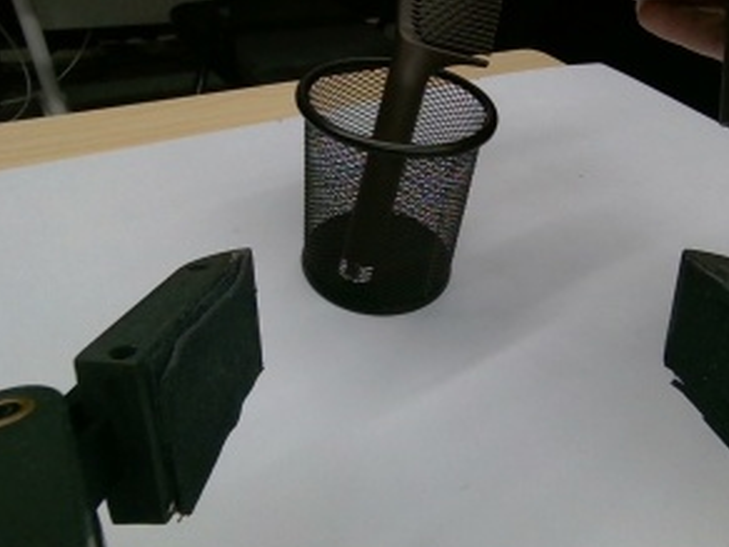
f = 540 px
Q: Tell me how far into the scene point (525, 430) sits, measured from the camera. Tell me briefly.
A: Estimated at 0.231m.
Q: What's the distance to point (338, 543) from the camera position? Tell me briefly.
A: It's 0.192m away.
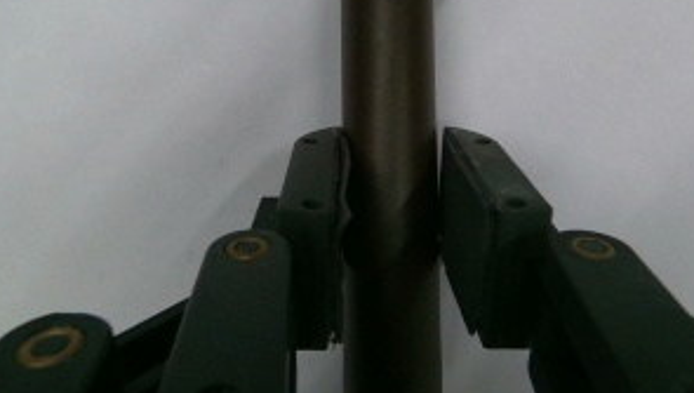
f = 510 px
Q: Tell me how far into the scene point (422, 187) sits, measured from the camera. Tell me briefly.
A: Estimated at 0.091m.
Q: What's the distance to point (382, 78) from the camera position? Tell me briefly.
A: It's 0.089m away.
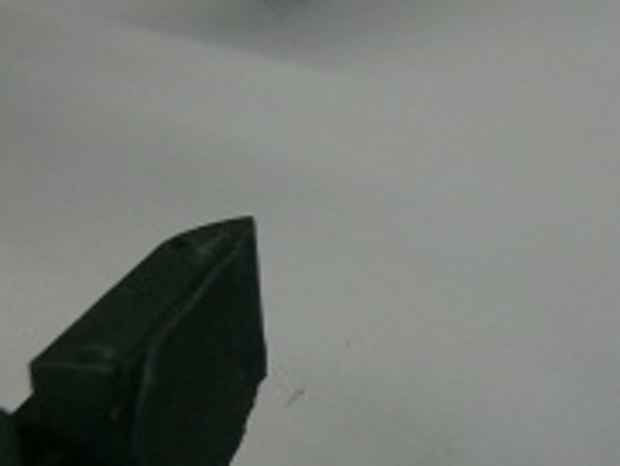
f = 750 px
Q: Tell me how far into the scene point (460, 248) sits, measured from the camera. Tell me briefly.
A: Estimated at 0.213m.
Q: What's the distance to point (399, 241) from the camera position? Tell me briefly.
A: It's 0.222m away.
